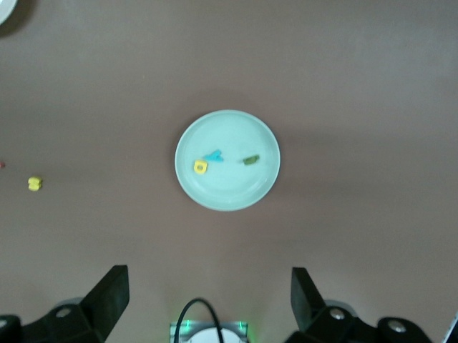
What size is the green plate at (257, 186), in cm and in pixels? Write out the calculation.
Actual size ≈ 19.9 cm
Opposite edges: (174, 160), (280, 160)
Apparent size = 280 - 174 = 106 px
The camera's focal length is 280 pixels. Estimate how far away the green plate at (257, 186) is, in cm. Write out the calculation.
Distance from the camera = focal length * actual size / apparent size = 280 * 19.9 / 106 = 52.6 cm
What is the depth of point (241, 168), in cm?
55.0
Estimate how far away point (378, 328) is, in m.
0.098
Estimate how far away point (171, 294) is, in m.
0.652
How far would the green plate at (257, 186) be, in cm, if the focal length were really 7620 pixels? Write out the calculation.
Distance from the camera = focal length * actual size / apparent size = 7620 * 19.9 / 106 = 1430.5 cm
